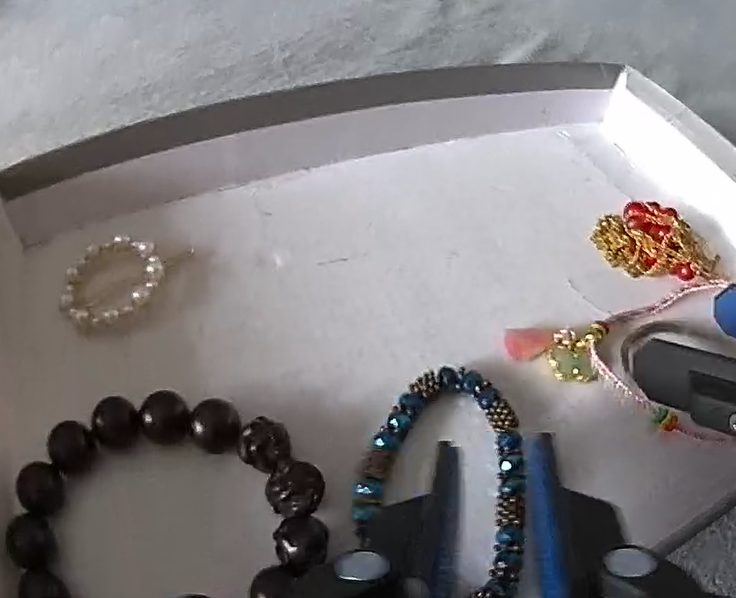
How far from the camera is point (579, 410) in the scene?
151 millimetres

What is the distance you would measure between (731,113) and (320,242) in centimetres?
30.2

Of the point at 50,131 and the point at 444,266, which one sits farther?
the point at 50,131

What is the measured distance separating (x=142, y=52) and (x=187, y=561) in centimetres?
30.9

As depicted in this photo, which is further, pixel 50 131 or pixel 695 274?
pixel 50 131

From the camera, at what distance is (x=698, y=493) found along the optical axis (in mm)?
130

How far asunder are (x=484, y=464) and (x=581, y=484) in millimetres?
27

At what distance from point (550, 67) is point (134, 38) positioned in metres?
0.28

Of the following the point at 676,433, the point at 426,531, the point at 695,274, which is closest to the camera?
the point at 426,531

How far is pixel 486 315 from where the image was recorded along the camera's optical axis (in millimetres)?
175

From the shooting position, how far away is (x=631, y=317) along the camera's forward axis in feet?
0.57

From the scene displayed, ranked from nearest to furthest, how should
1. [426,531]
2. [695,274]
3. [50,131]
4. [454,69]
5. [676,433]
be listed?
[426,531], [676,433], [695,274], [454,69], [50,131]

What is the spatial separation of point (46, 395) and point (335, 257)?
4.20 inches

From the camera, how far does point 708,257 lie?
0.19 m

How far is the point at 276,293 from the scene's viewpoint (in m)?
0.18

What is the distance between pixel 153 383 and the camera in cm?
15.6

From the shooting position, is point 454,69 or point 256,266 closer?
point 256,266

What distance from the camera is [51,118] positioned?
26.5 cm

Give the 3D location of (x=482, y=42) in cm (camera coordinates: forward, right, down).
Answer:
(33.8, 6.8, -17.0)

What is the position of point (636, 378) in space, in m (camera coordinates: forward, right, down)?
(0.141, 0.073, 0.022)

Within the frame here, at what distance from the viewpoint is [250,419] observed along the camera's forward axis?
149mm

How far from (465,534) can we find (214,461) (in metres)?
0.07

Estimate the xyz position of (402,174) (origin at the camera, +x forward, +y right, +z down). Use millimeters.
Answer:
(223, 13, -50)
